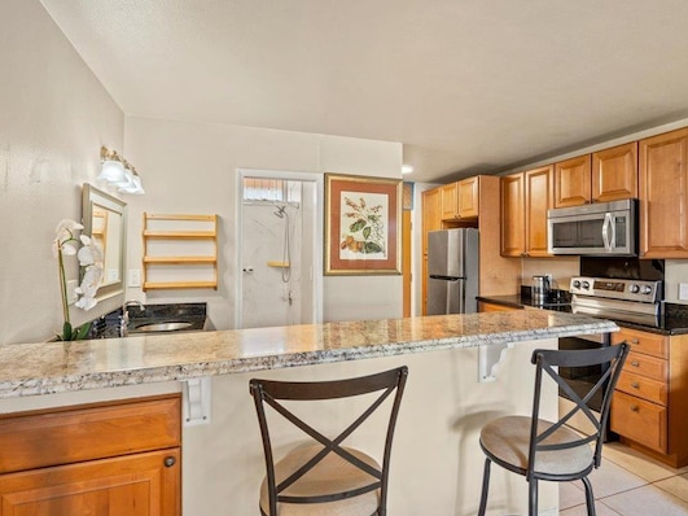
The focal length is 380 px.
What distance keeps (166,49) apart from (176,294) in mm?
1724

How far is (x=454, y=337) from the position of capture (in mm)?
1306

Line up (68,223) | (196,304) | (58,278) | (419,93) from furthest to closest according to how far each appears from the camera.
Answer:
(196,304) → (419,93) → (58,278) → (68,223)

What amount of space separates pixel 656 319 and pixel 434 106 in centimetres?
228

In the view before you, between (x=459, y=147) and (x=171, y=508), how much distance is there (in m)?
3.38

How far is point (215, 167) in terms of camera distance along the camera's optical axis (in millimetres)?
3039

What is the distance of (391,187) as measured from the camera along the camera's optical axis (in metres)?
3.49

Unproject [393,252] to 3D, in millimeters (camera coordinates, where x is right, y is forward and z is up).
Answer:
(465, 3479, 54)

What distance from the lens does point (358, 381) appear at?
0.97 metres

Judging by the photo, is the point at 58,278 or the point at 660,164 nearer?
the point at 58,278

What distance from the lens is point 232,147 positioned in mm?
3085

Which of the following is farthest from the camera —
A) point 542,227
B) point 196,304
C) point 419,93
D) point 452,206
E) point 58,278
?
point 452,206

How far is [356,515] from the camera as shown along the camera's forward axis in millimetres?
1054

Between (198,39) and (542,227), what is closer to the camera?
(198,39)

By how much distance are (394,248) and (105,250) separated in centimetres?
222

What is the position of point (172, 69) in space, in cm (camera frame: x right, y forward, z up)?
(-94, 213, 104)

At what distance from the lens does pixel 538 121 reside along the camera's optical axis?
9.24 feet

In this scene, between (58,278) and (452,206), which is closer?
(58,278)

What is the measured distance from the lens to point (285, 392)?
3.08ft

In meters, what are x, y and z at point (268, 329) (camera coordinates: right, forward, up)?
(-0.29, 1.52, -0.29)

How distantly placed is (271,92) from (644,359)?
9.96ft

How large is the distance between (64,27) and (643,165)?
3.61m

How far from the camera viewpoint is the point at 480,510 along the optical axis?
147cm
